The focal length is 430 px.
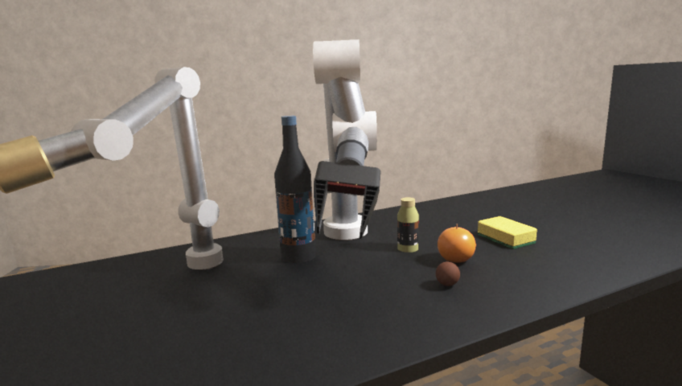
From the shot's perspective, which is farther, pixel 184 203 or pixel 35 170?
pixel 184 203

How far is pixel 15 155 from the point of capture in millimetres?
518

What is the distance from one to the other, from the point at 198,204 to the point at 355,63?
0.416 metres

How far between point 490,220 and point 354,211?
0.321 meters

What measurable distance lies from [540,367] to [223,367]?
1754 mm

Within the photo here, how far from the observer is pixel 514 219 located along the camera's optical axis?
1100 millimetres

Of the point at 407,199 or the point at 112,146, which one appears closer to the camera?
the point at 112,146

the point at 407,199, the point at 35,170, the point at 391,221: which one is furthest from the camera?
the point at 391,221

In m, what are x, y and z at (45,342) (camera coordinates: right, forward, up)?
(-0.446, 0.641, -0.226)

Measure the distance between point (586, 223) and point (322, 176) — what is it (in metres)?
0.709

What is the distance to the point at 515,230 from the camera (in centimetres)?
92.8

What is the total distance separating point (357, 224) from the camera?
1.006 metres

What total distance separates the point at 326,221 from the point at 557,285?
515 millimetres

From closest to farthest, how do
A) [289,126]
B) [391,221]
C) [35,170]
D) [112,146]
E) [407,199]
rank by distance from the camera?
[35,170], [112,146], [289,126], [407,199], [391,221]

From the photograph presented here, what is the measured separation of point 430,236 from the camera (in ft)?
3.320

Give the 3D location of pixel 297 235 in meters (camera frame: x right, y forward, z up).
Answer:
(-0.089, 0.875, -0.087)

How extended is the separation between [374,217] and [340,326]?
1.774 ft

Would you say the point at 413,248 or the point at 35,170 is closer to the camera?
the point at 35,170

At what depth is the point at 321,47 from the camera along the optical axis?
0.819 meters

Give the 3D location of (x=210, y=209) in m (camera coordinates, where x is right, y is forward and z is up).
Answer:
(-0.265, 0.863, -0.033)

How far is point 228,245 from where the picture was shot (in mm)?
1005

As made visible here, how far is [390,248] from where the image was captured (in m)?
0.945

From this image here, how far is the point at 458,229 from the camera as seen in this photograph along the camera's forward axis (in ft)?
2.784
